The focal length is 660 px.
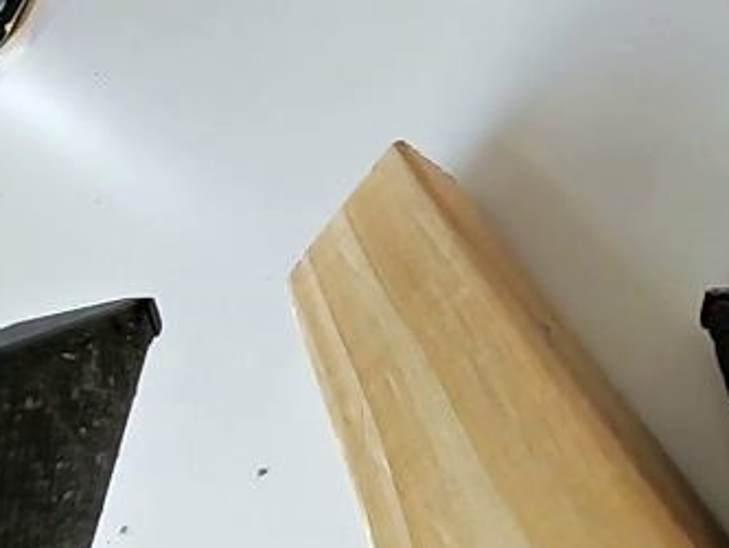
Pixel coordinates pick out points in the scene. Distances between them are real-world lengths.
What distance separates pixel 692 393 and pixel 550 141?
2.32 inches

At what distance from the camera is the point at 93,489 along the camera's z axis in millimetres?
83

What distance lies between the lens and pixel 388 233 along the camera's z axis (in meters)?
0.124

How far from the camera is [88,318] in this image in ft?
0.283

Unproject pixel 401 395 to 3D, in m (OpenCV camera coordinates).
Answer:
(0.006, 0.019, 0.104)

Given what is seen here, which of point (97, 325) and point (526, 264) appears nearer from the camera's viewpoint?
point (97, 325)

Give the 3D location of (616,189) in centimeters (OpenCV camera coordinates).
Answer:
(4.4, -1.5, 11.3)

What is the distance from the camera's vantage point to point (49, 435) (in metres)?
0.074

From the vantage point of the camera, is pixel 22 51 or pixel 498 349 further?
pixel 22 51

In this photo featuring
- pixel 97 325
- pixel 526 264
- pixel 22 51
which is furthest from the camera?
pixel 22 51

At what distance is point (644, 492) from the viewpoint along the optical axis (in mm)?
76

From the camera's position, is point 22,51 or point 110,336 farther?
point 22,51

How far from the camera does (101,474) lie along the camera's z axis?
8.5 centimetres

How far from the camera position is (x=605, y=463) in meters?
0.079

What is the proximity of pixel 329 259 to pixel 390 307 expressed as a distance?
0.023 metres

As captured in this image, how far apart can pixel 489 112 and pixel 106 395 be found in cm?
9.9

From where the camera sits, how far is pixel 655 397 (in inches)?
3.69

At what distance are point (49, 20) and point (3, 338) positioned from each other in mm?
478

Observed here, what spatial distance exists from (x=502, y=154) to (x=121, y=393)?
87 millimetres

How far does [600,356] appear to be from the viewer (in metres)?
0.102

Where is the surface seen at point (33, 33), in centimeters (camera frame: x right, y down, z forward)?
(-23.3, -17.0, 48.7)

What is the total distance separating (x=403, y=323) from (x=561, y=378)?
0.100 ft

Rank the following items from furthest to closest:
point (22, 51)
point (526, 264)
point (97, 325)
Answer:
point (22, 51) → point (526, 264) → point (97, 325)
